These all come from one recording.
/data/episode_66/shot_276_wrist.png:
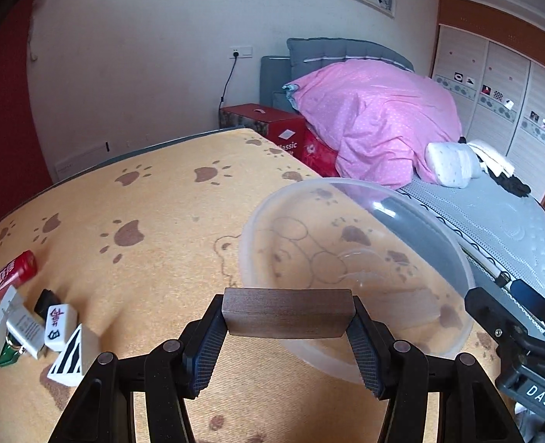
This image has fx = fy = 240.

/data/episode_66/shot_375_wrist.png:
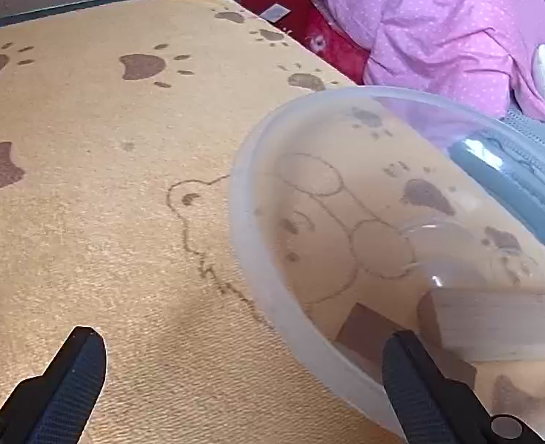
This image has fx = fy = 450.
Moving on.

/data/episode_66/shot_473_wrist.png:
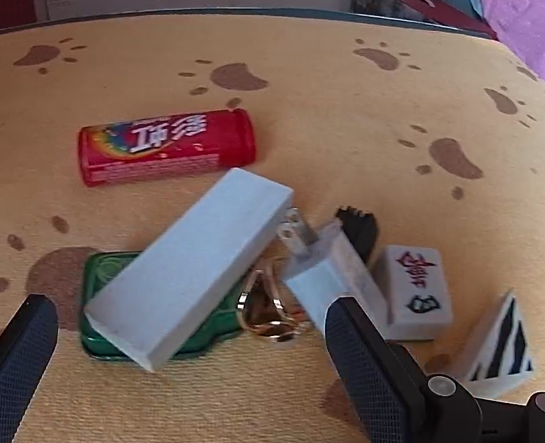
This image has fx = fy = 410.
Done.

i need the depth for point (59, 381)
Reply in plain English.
I'd estimate 13 cm.
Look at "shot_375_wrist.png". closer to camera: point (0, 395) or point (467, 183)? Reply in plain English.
Point (0, 395), I think.
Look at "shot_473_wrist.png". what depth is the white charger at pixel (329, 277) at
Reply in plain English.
That's 14 cm.
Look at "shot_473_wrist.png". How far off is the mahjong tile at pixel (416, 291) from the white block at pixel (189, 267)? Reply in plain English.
My estimate is 9 cm.
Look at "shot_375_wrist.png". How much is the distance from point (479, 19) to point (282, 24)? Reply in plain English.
58 cm
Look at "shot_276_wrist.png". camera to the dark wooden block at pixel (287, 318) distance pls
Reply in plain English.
Estimated at 10 cm.
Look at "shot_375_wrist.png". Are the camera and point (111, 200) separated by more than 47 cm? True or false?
false
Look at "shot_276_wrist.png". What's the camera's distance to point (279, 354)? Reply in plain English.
It's 15 cm away.
